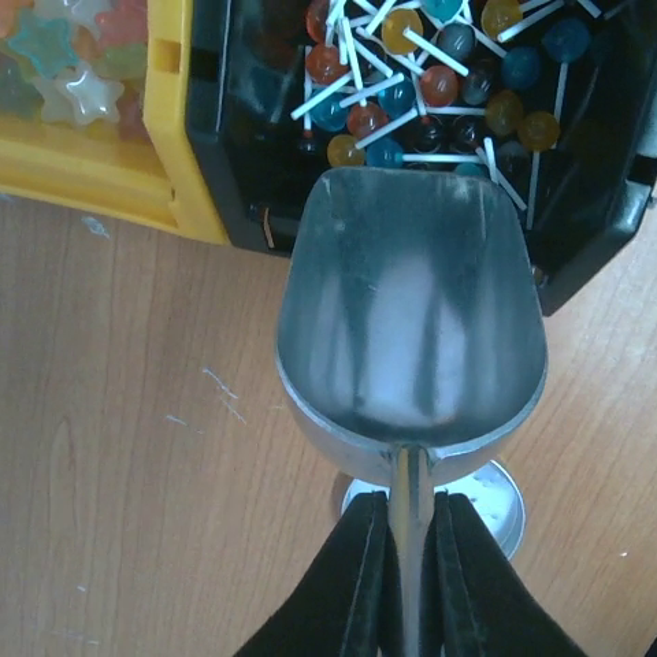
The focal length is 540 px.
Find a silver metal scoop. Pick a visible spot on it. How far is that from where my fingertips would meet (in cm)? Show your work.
Where the fingertips would meet: at (412, 524), depth ≈ 9.5 cm
Silver metal scoop: at (411, 345), depth ≈ 10.6 cm
Ahead = object depth - fingertip depth = 10.6 - 9.5 = 1.1 cm
Right of the fingertips ≈ 0.0 cm
Down from the fingertips ≈ -3.2 cm
Straight-line distance = sqrt(ahead^2 + right^2 + down^2) = sqrt(1.1^2 + 0.0^2 + (-3.2)^2) = 3.4 cm
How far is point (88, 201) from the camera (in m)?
0.186
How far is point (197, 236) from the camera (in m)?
0.189
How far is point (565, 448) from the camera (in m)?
0.250
